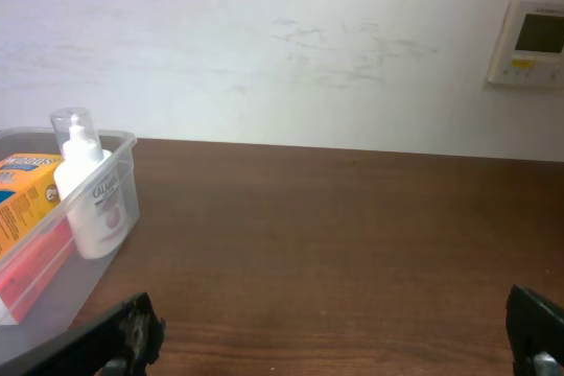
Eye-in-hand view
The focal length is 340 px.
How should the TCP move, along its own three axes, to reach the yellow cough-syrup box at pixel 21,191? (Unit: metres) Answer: Left by 0.252 metres / down by 0.051 metres / forward by 0.184 metres.
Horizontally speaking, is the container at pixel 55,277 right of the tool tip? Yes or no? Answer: No.
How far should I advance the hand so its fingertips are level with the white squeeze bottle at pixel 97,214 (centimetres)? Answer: About 17.7 centimetres.
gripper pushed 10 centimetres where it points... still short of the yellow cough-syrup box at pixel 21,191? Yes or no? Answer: Yes.
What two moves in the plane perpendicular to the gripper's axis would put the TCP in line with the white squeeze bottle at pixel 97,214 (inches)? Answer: Left by 7.4 inches / down by 2.7 inches.
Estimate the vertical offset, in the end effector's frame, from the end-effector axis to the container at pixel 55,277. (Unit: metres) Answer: Down by 0.095 metres.
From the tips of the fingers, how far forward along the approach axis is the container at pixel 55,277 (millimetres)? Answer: About 127 millimetres.
